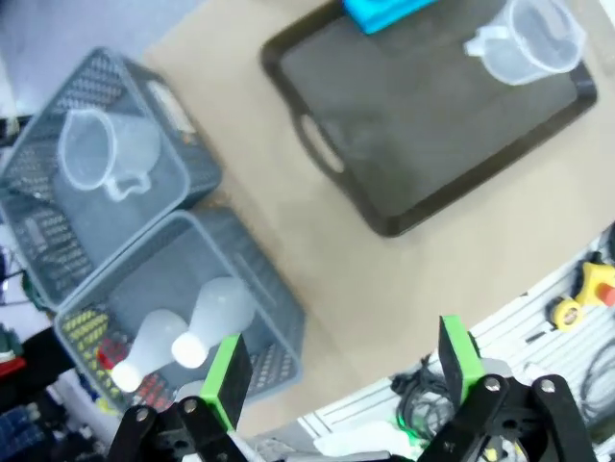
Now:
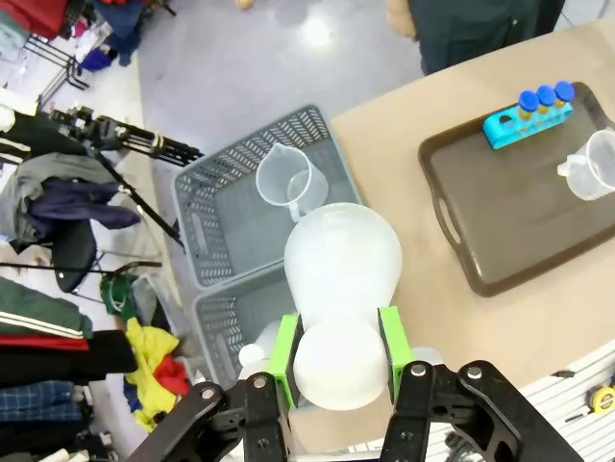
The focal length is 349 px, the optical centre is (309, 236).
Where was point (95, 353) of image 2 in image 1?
[35, 365]
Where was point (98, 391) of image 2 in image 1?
[61, 386]
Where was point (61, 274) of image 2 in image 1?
out of view
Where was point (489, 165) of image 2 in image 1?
[366, 56]
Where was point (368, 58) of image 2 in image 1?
out of view
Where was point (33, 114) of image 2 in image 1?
out of view
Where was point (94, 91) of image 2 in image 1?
out of view
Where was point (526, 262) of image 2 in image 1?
[439, 178]
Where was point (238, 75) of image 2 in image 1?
[96, 19]
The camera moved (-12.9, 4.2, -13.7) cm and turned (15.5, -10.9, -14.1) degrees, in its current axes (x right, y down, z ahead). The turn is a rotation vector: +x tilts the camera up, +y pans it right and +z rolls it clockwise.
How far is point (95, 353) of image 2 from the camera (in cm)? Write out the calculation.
Same point in image 1: (35, 365)
Lens distortion: too large to triangulate
Depth by eye ≈ 122.9 cm
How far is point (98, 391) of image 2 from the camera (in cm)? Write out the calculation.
Same point in image 1: (61, 386)
Lens distortion: too large to triangulate
Depth by eye ≈ 195.1 cm
